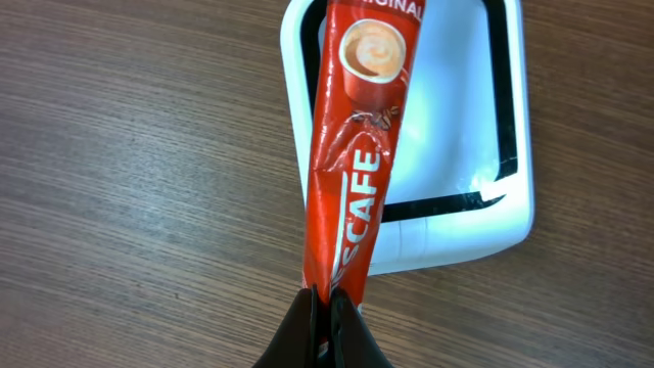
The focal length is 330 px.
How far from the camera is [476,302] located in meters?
0.177

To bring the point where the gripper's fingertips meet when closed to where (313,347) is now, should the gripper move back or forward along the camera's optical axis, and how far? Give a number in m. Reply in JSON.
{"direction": "back", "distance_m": 0.025}

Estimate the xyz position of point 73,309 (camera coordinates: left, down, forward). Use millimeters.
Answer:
(142, 72, 186)

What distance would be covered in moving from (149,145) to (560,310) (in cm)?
25.3

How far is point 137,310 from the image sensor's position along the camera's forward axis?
0.184m

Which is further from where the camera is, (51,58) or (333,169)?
(51,58)

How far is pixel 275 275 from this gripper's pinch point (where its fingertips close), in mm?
96

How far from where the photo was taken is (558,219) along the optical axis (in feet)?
0.604

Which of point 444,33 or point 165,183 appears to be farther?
point 165,183

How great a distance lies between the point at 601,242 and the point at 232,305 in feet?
0.677

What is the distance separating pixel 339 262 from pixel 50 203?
20.6 cm

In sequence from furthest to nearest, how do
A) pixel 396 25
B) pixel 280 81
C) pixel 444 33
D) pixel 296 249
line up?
pixel 280 81 → pixel 296 249 → pixel 444 33 → pixel 396 25

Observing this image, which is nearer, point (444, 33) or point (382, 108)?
point (382, 108)

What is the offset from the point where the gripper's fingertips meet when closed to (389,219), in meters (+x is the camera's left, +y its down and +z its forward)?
(-0.026, -0.021, 0.033)

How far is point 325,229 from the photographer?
0.085 meters

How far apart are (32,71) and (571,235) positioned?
35.1cm

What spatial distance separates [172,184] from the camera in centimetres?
19.8

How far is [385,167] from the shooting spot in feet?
0.282

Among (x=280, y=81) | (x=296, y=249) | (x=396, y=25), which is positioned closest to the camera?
(x=396, y=25)

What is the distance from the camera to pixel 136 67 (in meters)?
0.216

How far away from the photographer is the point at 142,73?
21.5cm

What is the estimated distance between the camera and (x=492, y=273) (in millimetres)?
180

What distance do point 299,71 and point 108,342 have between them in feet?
0.589

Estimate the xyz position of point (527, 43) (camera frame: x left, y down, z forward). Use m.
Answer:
(-0.129, -0.088, 0.207)

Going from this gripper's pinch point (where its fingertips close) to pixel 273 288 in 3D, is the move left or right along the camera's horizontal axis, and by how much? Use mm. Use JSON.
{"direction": "left", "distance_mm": 28}

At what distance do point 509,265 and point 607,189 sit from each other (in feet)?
0.239

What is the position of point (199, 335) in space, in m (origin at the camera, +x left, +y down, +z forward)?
(0.068, 0.084, 0.180)
